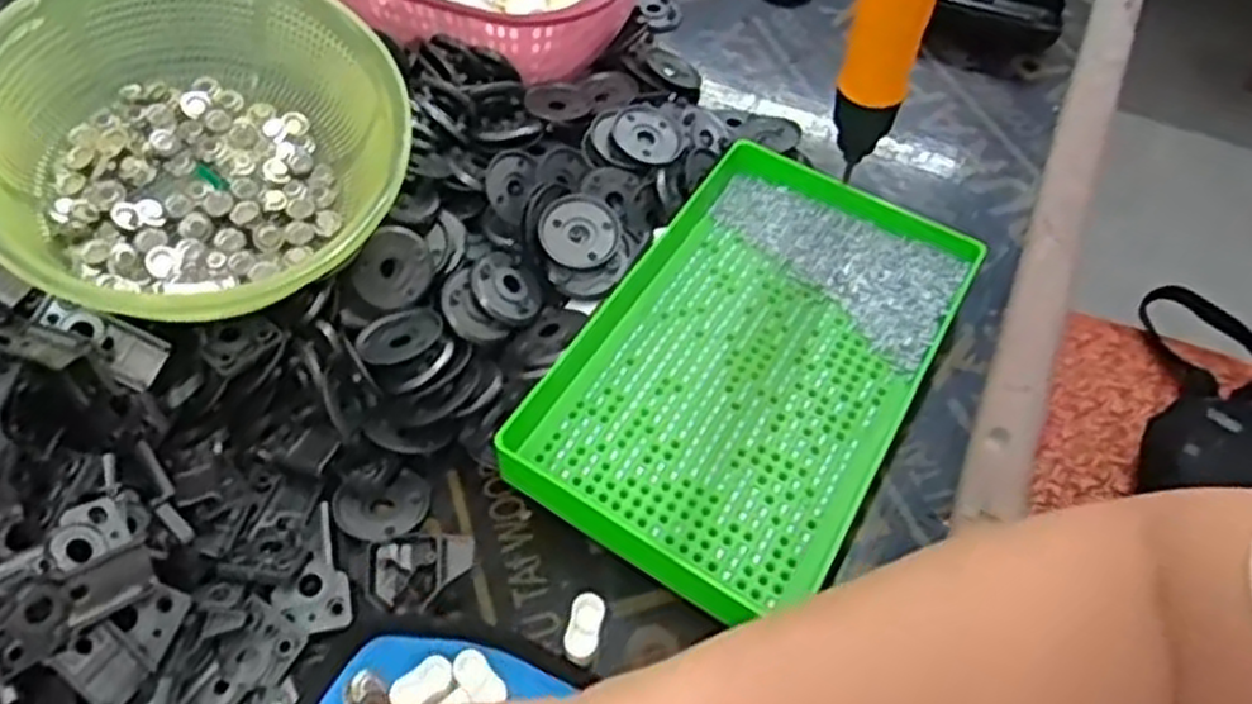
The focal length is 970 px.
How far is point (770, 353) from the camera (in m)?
0.465
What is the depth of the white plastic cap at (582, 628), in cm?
40.7
